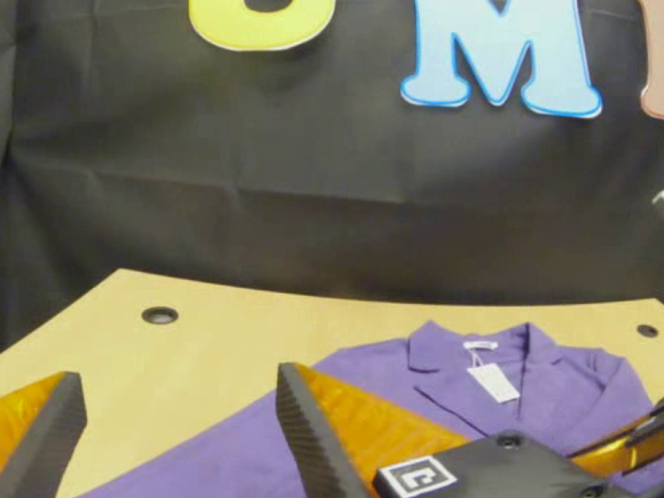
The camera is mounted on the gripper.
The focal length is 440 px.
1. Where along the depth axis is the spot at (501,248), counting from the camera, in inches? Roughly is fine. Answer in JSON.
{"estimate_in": 33}
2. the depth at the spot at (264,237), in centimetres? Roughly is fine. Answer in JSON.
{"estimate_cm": 86}
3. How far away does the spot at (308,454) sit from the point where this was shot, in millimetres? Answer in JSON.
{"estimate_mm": 114}
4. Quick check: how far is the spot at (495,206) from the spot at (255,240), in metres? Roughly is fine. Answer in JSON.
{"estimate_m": 0.50}
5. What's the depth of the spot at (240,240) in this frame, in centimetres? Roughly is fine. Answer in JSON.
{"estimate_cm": 86}
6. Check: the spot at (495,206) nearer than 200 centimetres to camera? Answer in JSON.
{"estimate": true}
